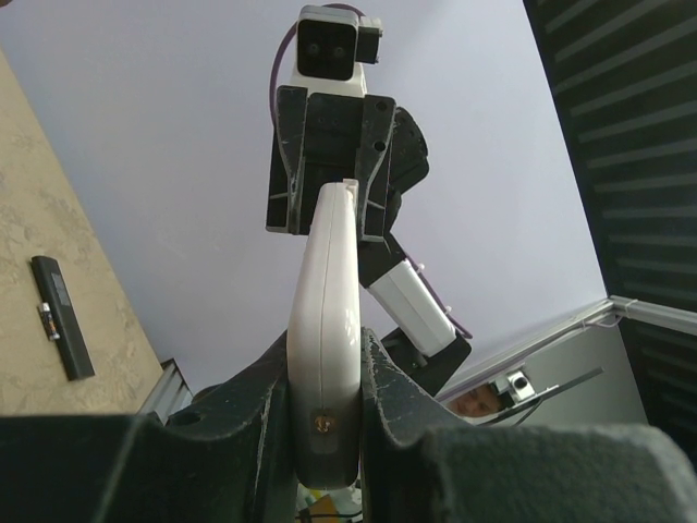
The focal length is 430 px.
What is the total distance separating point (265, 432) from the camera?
0.076 m

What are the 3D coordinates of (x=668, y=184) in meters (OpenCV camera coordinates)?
(1.561, -0.400, 2.094)

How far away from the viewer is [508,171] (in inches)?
34.61

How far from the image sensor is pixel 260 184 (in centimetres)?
79.3

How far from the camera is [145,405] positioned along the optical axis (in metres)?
0.618

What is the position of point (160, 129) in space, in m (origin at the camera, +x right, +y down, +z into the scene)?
(-0.346, -0.241, 0.748)

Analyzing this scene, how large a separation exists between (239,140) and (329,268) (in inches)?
28.71

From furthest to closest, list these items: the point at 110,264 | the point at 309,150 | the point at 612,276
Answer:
the point at 612,276 → the point at 110,264 → the point at 309,150

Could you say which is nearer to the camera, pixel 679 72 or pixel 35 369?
pixel 35 369

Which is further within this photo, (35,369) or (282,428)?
(35,369)

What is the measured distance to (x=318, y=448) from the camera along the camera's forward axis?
0.100 meters

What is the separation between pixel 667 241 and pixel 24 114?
2.684 m

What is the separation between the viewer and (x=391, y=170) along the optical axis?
39.0 cm

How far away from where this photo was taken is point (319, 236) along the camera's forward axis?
0.138 m

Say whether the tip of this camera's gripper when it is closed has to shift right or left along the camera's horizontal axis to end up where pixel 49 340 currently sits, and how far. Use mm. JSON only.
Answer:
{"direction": "left", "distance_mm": 328}

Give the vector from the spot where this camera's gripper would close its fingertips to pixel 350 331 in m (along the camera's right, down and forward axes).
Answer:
(0.007, -0.009, -0.050)

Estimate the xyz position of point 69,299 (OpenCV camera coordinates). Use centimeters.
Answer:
(-34.8, 4.1, 51.0)

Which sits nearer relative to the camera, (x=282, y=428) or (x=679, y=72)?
(x=282, y=428)

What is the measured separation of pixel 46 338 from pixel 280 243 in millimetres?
420

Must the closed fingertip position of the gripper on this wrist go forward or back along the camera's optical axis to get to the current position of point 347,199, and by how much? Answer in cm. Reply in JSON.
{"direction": "forward", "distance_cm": 2.9}

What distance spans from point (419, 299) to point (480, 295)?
0.445 m

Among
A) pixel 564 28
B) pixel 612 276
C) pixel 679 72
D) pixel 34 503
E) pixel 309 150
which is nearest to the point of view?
pixel 34 503

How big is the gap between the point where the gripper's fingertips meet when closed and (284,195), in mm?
159

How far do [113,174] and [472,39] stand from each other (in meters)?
0.721

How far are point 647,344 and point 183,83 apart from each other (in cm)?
294.0

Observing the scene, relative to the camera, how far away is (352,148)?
303 millimetres

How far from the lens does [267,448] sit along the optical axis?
77 millimetres
